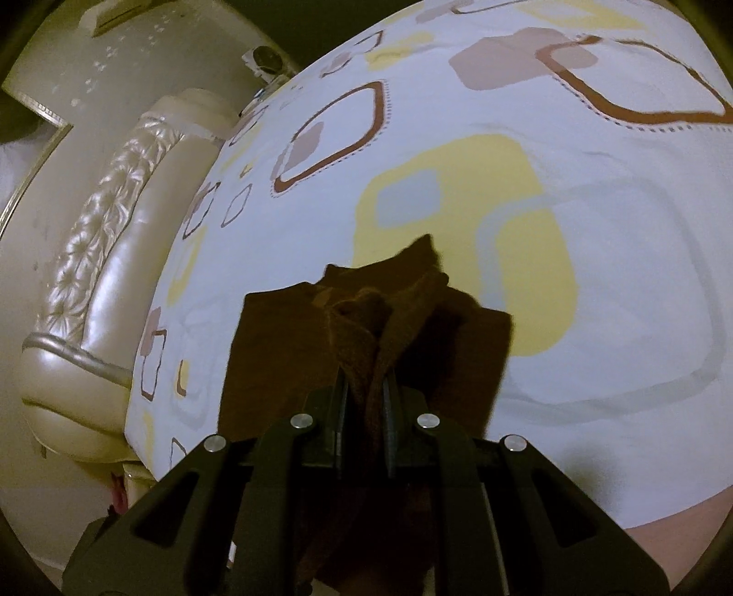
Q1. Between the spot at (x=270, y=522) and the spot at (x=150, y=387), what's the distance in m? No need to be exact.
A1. 0.80 meters.

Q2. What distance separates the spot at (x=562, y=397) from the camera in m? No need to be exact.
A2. 0.12 meters.

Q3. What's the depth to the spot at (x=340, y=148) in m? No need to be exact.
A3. 0.35 meters.

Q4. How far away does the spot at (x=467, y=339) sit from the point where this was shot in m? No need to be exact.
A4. 0.16 meters.

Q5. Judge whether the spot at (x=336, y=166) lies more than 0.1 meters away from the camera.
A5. Yes.

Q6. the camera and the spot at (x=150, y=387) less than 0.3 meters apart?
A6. No.

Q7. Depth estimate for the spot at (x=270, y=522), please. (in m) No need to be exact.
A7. 0.04 meters.

